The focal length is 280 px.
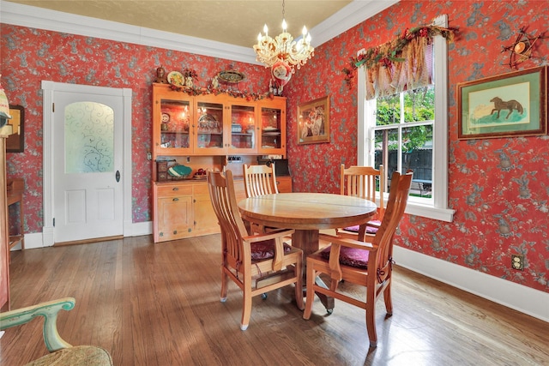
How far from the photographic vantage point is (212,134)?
4473 mm

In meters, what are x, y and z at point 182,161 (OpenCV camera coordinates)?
(-1.47, -0.34, 4.47)

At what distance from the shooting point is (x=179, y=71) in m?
4.38

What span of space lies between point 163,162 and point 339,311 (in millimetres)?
3143

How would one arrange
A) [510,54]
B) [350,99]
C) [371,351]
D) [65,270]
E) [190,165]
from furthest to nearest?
[190,165], [350,99], [65,270], [510,54], [371,351]

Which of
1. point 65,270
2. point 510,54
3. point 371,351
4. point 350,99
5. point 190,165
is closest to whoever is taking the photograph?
point 371,351

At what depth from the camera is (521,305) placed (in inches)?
82.6

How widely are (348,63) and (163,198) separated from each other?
3.07 metres

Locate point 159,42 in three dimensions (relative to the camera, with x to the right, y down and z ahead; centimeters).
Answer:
(-173, -211, 419)

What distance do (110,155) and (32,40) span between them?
165 centimetres

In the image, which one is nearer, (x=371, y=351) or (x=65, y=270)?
(x=371, y=351)

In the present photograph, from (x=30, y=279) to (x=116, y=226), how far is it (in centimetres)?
144

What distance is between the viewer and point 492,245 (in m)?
2.29

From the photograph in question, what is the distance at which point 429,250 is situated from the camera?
275 centimetres

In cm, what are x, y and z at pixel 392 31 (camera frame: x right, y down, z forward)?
(128, -164, 303)

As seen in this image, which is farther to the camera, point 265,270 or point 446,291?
point 446,291

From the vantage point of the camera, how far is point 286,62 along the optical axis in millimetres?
2656

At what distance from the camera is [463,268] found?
246 cm

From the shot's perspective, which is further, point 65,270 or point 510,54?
point 65,270

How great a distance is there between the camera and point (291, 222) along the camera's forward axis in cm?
178

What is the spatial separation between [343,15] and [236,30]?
1.52 m

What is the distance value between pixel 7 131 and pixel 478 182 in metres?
3.50

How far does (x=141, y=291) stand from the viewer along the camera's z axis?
2434 millimetres
